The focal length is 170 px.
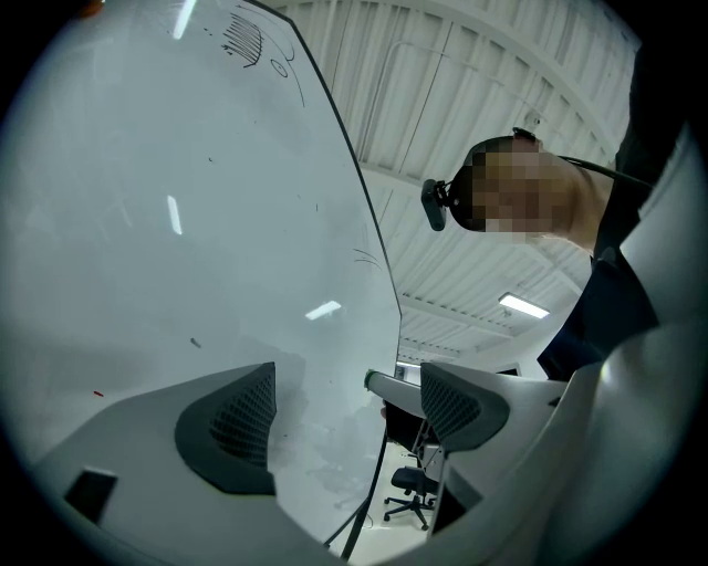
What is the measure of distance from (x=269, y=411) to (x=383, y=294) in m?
0.53

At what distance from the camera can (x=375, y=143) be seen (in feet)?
4.00

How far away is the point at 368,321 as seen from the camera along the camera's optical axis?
0.42 meters

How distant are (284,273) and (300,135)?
0.21 m

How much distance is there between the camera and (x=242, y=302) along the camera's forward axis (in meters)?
0.13

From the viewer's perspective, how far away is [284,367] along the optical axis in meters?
0.16

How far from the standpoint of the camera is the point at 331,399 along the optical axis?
0.776 ft

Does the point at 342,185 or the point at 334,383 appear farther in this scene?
the point at 342,185

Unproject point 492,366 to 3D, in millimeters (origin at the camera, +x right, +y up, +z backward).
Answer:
(3380, -2045, -3087)

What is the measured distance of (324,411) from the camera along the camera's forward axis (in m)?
0.21

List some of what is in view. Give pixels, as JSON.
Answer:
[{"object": "whiteboard", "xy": [166, 276]}]

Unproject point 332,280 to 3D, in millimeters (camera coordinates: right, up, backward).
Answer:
(-33, 3, -265)

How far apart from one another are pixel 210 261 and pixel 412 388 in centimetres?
22.8

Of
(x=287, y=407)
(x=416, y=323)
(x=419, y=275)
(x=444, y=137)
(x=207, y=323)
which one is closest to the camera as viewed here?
(x=207, y=323)

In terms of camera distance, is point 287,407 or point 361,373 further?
point 361,373

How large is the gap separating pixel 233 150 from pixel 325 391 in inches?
12.47

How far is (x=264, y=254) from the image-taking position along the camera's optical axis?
0.15 metres

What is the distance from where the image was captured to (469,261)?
6.317 feet
